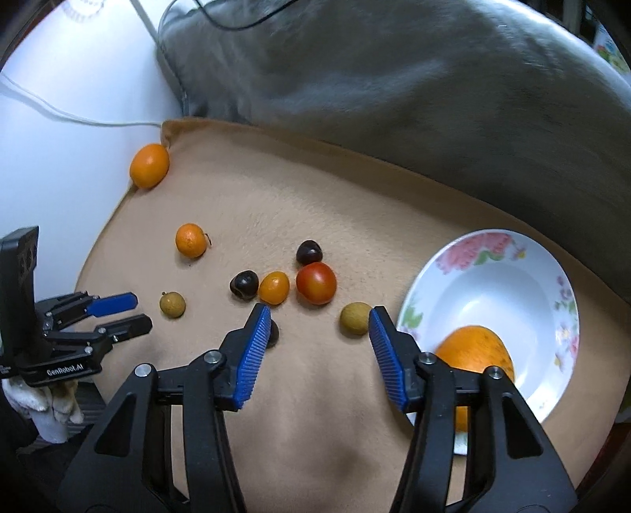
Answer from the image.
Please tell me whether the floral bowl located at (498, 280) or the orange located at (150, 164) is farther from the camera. The orange.
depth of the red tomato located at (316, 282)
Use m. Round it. Approximately 0.18 m.
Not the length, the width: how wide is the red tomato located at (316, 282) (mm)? Approximately 33 mm.
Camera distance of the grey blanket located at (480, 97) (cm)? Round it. Approximately 10 cm.
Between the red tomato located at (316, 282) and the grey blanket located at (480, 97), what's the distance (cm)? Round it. Approximately 17 cm.
